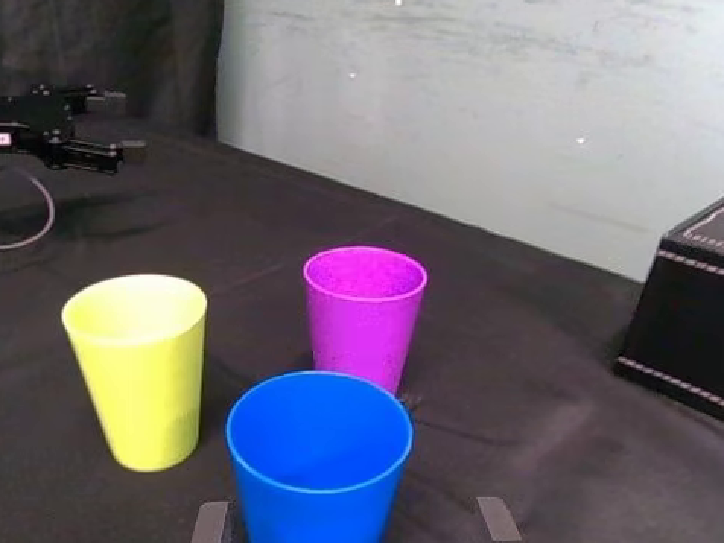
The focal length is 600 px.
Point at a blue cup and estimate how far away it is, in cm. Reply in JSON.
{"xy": [320, 441], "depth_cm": 24.2}
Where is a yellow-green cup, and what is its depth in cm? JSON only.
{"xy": [134, 327], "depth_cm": 30.0}
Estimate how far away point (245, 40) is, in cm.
112.9
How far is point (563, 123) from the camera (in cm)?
74.9
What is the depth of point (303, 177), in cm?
71.6
